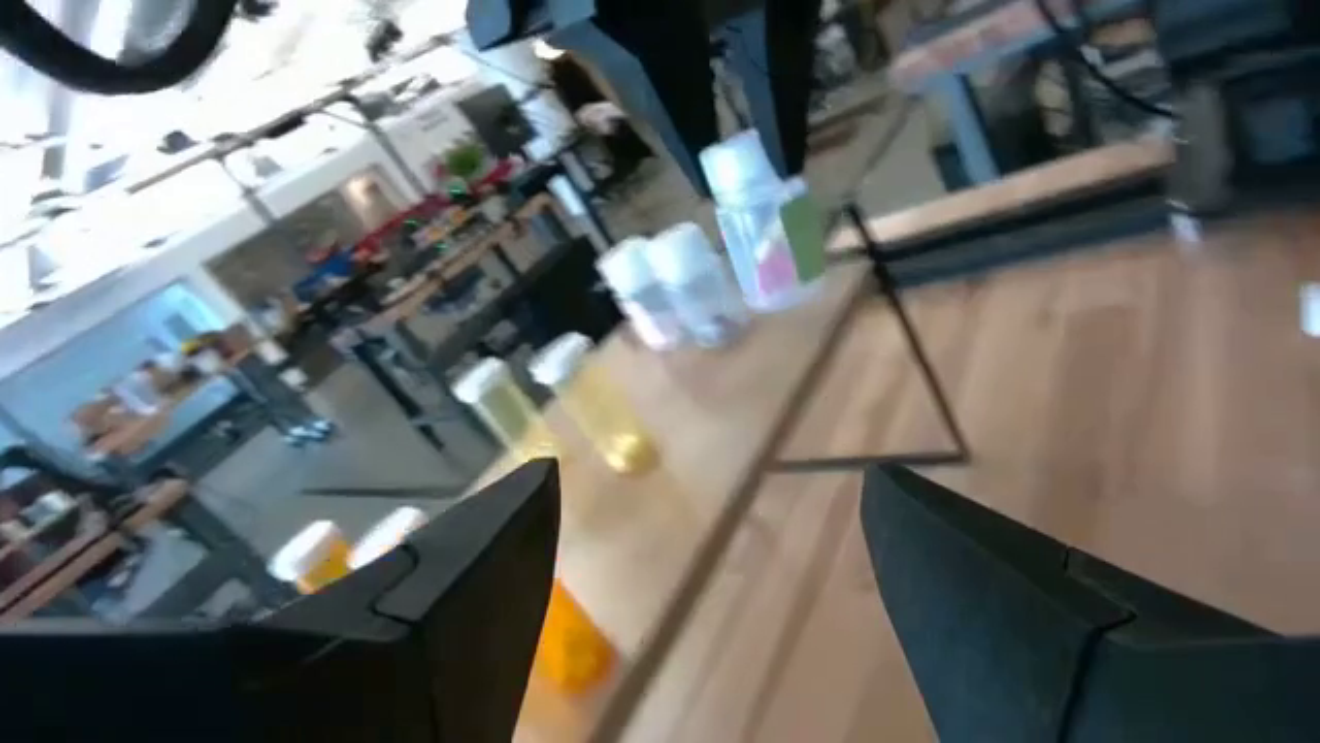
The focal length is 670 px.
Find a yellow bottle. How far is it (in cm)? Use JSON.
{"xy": [487, 391], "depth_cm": 33.4}
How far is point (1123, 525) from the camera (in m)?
0.32
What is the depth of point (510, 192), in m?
3.98
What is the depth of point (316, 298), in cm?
367.1
